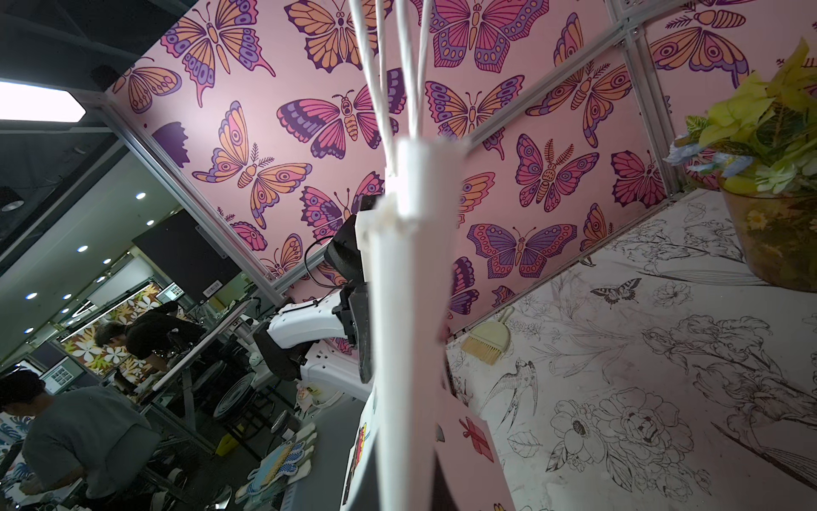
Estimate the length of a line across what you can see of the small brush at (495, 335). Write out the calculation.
Physical size ≈ 9.2 cm
Edges: (482, 323), (508, 347)
Size in pixels = √((508 - 482)² + (347 - 323)²) = 35 px
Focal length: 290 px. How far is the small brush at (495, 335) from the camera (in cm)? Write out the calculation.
Distance from the camera = focal length × physical size / size in pixels = 290 × 9.2 / 35 = 76.2 cm
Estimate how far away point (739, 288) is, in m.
0.467
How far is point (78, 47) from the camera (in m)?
1.961
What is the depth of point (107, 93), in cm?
63.2
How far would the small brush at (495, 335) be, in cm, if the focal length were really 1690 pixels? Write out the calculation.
Distance from the camera = focal length × physical size / size in pixels = 1690 × 9.2 / 35 = 444.2 cm
